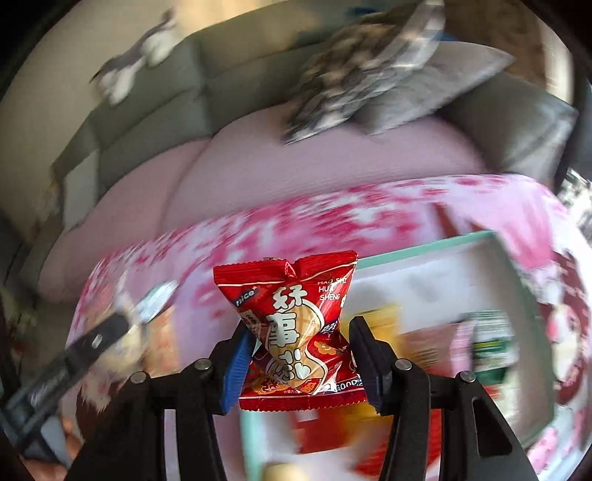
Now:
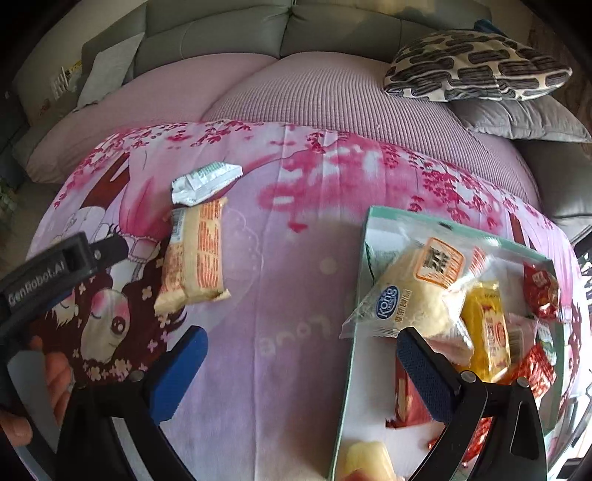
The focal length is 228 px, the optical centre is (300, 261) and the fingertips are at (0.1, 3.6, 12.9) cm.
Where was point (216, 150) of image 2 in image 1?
[163, 266]
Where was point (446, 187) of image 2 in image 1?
[342, 221]
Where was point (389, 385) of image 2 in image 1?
[287, 421]
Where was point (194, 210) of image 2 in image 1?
[150, 325]
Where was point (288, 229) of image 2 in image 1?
[211, 318]
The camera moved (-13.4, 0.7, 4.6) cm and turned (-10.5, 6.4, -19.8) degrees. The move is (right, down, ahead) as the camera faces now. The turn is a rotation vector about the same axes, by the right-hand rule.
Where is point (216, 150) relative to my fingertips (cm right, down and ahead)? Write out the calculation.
Match in image 1: (163, 266)
Lens distortion: too large to triangulate
Depth by eye ≈ 24.9 cm
Right of the camera ≈ -10.6 cm
Down from the camera ≈ -14.0 cm
Offset = (right, down, depth) − fingertips = (-10.6, -14.0, 24.9) − (0.1, 3.6, 12.9) = (-10.7, -17.6, 12.0) cm
Is that point where the fingertips would close? no
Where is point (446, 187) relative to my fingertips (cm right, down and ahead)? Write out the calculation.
Match in image 1: (342, 221)
Lens distortion: too large to triangulate
Depth by eye ≈ 22.8 cm
Right of the camera ≈ 18.0 cm
Down from the camera ≈ -9.0 cm
Offset = (right, down, depth) − fingertips = (18.0, -9.0, 22.8) − (0.1, 3.6, 12.9) = (17.9, -12.6, 9.9) cm
Is that point where the fingertips would close? no
